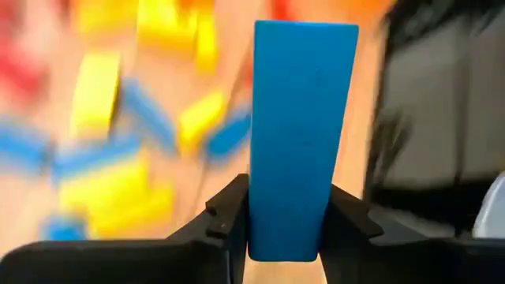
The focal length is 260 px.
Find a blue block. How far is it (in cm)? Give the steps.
Pixel: (298, 135)
Edge pixels: (251, 140), (338, 143)
Span in the image = √((338 - 251)² + (143 - 140)²) = 87 px
Actual span ≈ 2.6 cm
Distance from the camera = focal length · actual span / span in the image = 260 · 2.6 / 87 = 7.8 cm
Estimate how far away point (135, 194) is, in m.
0.25
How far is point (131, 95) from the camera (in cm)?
27.4
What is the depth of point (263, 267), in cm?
30.0
